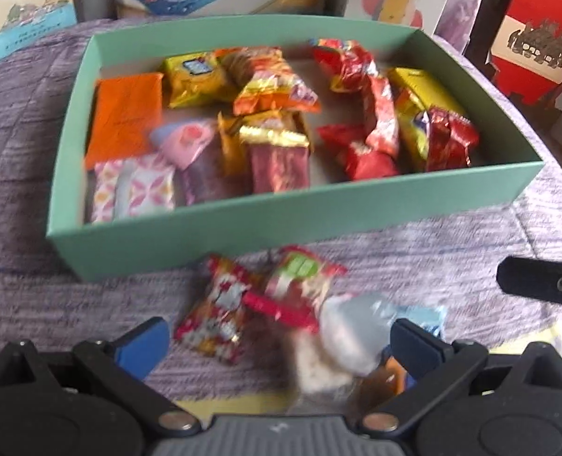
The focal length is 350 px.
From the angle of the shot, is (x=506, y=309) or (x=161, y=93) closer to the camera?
(x=506, y=309)

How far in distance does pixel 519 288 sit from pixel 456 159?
171 mm

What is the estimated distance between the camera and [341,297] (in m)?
0.212

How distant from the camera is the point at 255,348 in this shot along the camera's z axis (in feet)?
0.621

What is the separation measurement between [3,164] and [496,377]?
36.4 cm

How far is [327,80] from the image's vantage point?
34.3 centimetres

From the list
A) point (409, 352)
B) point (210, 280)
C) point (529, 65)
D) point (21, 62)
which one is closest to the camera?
point (409, 352)

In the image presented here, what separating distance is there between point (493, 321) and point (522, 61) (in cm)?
91.3

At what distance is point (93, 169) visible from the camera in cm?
23.5

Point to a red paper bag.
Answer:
(554, 20)

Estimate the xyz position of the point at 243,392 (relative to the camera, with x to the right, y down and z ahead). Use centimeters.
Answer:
(-2.1, 9.0, 17.4)

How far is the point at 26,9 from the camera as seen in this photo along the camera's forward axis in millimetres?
309

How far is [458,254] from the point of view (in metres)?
0.248

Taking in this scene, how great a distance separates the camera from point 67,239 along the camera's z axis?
6.07 inches

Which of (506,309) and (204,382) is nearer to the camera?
(204,382)

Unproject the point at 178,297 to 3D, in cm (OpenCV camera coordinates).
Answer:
(-6.2, 4.1, 20.0)

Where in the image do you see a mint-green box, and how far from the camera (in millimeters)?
(274, 221), 199 millimeters

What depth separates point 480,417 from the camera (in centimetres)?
5.4

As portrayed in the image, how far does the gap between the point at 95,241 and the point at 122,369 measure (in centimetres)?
10.8
